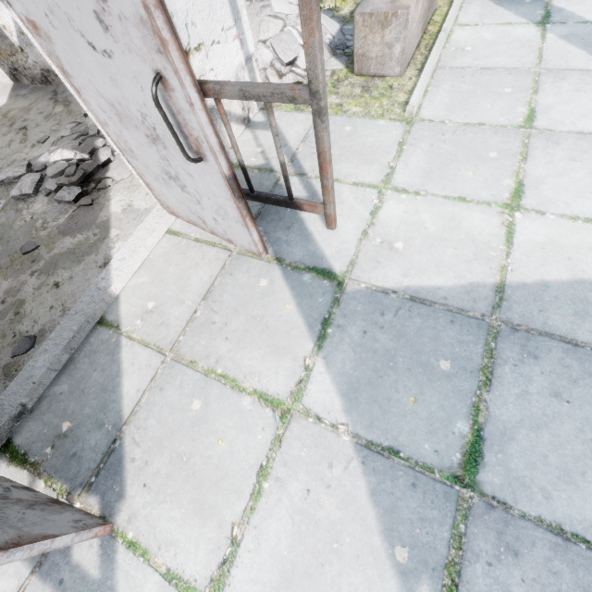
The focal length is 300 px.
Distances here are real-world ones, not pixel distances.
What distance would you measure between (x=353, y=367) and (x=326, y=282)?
0.68 meters

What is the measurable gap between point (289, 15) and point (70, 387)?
483 cm

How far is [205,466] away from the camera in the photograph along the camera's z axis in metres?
1.78

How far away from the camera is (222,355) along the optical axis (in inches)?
83.0

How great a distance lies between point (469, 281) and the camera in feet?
6.75

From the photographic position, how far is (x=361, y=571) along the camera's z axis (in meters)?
1.43

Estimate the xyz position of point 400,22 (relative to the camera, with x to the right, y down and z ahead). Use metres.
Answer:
(1.05, -2.77, 3.00)

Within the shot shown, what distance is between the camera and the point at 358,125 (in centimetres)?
312

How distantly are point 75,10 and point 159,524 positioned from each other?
2.57 meters

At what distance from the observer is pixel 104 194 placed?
3.13 meters

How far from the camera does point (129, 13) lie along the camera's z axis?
3.68 feet

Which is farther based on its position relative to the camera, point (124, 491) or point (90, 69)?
point (124, 491)

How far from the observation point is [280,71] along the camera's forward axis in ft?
12.2

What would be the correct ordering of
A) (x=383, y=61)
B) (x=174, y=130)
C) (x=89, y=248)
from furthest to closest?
1. (x=383, y=61)
2. (x=89, y=248)
3. (x=174, y=130)

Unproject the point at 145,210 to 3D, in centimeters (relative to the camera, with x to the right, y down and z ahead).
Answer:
(-147, -84, 289)

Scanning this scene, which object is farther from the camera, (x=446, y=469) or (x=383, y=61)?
(x=383, y=61)

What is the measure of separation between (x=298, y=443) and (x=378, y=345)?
31.1 inches

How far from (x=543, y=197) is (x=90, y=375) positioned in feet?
12.2

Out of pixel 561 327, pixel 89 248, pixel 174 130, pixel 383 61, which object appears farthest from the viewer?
pixel 383 61

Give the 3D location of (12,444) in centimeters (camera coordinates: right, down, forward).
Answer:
(-197, 103, 206)

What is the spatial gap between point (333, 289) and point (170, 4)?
8.25 ft

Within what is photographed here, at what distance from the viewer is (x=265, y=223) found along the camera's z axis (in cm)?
266

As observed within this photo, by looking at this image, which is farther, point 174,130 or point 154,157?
point 154,157
